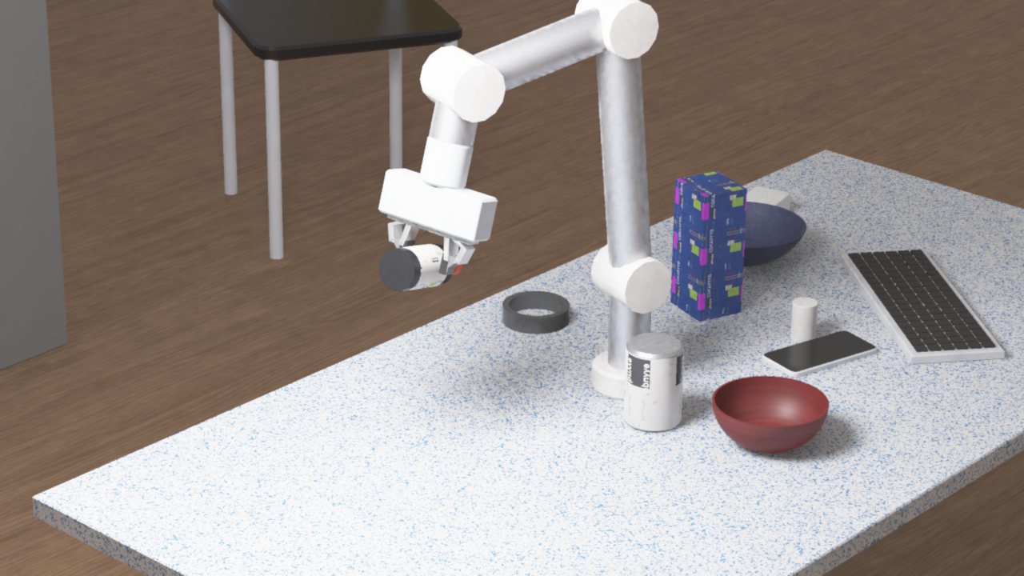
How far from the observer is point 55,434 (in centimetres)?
470.1

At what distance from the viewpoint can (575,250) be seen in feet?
18.055

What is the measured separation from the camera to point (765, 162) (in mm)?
5986

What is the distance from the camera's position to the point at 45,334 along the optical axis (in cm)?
499.5

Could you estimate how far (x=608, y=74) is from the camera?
326.4 cm

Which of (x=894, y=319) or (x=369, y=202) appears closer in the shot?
(x=894, y=319)

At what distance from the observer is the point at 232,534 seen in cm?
310.1

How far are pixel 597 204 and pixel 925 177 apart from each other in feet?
2.507

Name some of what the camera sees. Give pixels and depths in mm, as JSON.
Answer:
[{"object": "box", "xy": [708, 246], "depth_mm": 3626}, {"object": "can", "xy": [654, 382], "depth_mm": 3322}]

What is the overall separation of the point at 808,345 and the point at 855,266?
0.915 feet

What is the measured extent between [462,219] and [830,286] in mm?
801

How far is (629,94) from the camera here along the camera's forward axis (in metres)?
3.274

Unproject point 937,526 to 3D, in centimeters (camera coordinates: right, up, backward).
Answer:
(71.4, -40.1, -442.4)

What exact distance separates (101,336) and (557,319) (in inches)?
66.57

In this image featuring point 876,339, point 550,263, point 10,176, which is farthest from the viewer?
point 550,263

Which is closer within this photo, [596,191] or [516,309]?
[516,309]

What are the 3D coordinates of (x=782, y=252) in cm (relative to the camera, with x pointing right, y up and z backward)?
(39.1, 5.2, -381.5)

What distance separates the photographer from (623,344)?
342.7 cm
